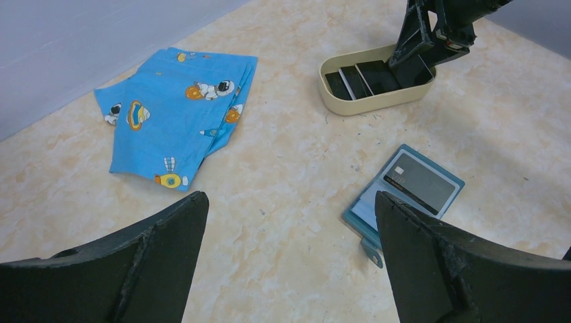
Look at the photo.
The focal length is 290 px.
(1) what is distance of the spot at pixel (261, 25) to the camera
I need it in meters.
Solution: 0.598
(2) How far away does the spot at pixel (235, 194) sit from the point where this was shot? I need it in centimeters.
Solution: 42.5
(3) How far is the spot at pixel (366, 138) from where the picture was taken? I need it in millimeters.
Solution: 462
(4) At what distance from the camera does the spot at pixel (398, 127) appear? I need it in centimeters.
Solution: 47.0
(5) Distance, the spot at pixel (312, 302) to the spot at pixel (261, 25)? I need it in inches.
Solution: 20.6
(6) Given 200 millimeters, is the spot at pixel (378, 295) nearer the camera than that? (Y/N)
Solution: N
